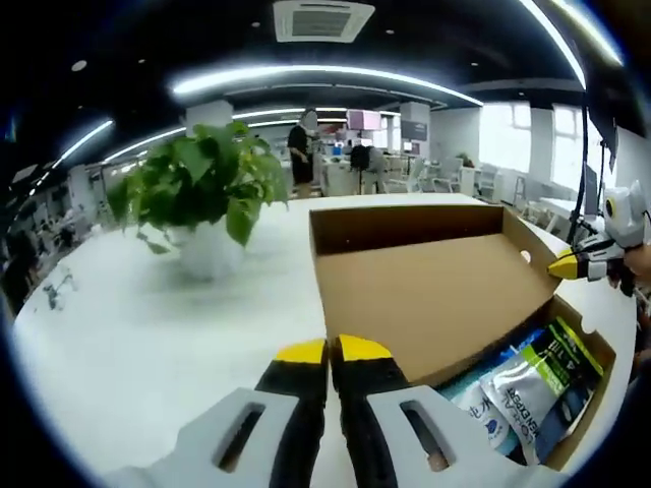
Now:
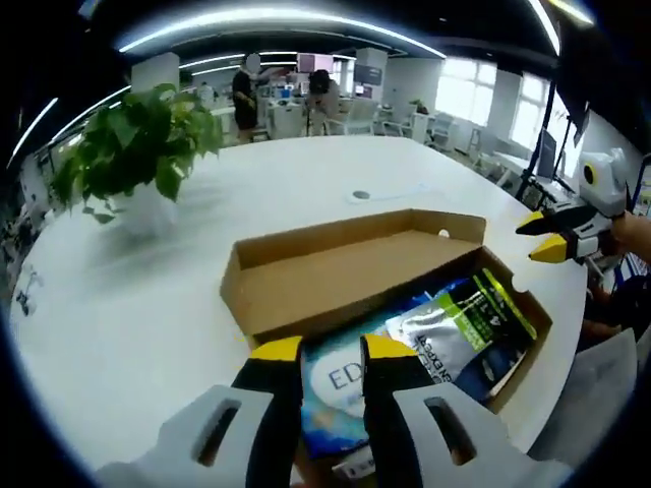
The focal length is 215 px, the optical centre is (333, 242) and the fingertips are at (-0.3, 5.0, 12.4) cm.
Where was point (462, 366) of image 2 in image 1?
[546, 412]
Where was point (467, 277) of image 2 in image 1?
[544, 327]
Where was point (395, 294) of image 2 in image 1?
[485, 353]
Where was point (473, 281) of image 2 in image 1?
[549, 330]
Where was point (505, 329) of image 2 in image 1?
[578, 372]
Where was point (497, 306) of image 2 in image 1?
[571, 351]
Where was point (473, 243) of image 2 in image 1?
[546, 290]
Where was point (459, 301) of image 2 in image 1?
[540, 352]
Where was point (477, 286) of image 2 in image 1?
[553, 334]
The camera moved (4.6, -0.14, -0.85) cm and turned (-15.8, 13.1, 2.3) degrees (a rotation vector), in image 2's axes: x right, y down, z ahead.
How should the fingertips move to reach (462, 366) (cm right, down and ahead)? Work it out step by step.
In image 1: (546, 412)
Lens distortion: too large to triangulate
Depth by eye ~ 14.1 cm
Right of the camera ~ 11.4 cm
Down from the camera ~ 11.0 cm
Offset = (right, down, depth) - fingertips = (11.4, 11.0, 14.1) - (-0.3, 5.0, 12.4) = (11.7, 6.0, 1.7) cm
Between the fingers? no
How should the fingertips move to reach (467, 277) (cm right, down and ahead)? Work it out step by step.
In image 1: (544, 327)
Lens distortion: too large to triangulate
Depth by eye ~ 22.1 cm
Right of the camera ~ 16.2 cm
Down from the camera ~ 4.2 cm
Offset = (right, down, depth) - fingertips = (16.2, 4.2, 22.1) - (-0.3, 5.0, 12.4) = (16.5, -0.8, 9.7) cm
Between the fingers? no
